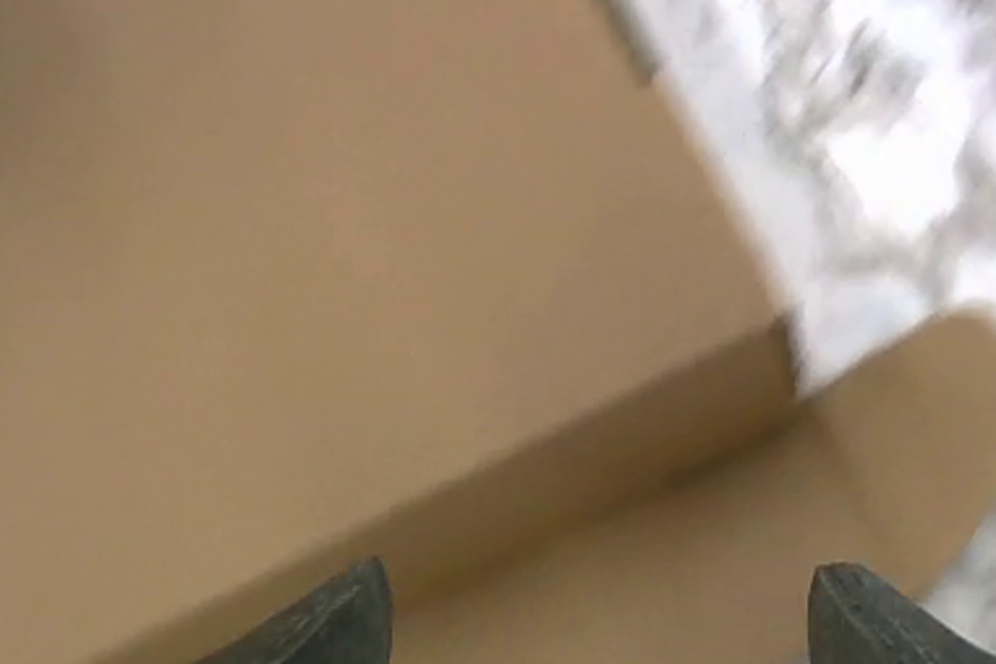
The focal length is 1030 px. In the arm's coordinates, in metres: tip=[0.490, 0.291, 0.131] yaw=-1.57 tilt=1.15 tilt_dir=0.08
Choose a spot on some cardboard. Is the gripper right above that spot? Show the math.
Cardboard: at (270, 239)
Spot straight below the gripper: (685, 640)
Gap right in the image: about -0.082 m
Gap up in the image: about 0.083 m
Image right, in the arm's axes = (cos(yaw), sin(yaw)) = (cos(-1.57), sin(-1.57)) = (0.001, -1.000)
Image up, in the arm's axes = (-sin(yaw), cos(yaw)) = (1.000, 0.001)
Move = gap right * image right + gap up * image up = -0.082 * (0.001, -1.000) + 0.083 * (1.000, 0.001) = (0.083, 0.082) m
New position = tip + move = (0.490, 0.291) + (0.083, 0.082) = (0.573, 0.373) m
Length of the move = sqrt(0.083^2 + 0.082^2) = 0.117 m
Lined up (within 0.02 m)? 0.117 >= 0.02, so no
